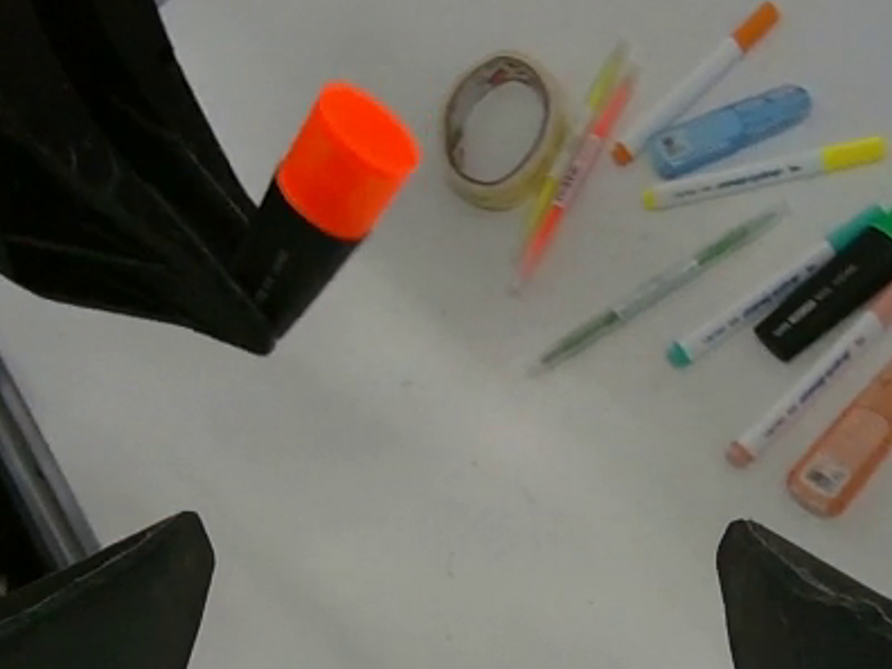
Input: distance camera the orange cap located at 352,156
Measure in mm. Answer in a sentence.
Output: In camera coordinates, the orange cap located at 352,156 has a depth of 199 millimeters.
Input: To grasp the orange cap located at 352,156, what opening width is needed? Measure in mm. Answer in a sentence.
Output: The orange cap located at 352,156 measures 26 millimeters across.
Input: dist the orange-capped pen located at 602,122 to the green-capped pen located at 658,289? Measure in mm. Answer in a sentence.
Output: The distance of the orange-capped pen located at 602,122 from the green-capped pen located at 658,289 is about 121 millimeters.
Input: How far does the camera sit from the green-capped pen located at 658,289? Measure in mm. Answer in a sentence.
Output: In camera coordinates, the green-capped pen located at 658,289 has a depth of 450 millimeters.
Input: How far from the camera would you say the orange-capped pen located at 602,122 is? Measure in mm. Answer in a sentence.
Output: The estimated depth of the orange-capped pen located at 602,122 from the camera is 506 millimeters.
